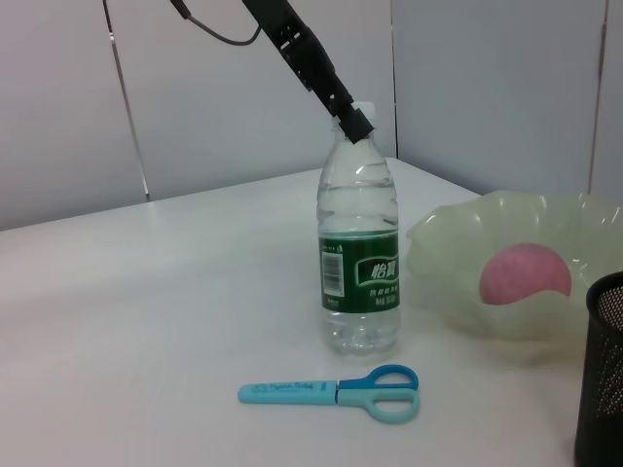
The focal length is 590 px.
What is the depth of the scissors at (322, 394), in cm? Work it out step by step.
Actual size ≈ 12.2 cm
Edges: (238, 394), (417, 394)
Size in pixels = 417 − 238 = 179 px
Depth = focal length × actual size / size in pixels = 590 × 12.2 / 179 = 40.2 cm
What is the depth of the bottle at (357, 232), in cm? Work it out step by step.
Actual size ≈ 15.8 cm
Edges: (356, 143), (360, 353)
Size in pixels = √((360 − 356)² + (353 − 143)²) = 210 px
Depth = focal length × actual size / size in pixels = 590 × 15.8 / 210 = 44.4 cm
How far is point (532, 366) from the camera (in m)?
0.422
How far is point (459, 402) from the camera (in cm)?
39.3
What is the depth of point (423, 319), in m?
0.491
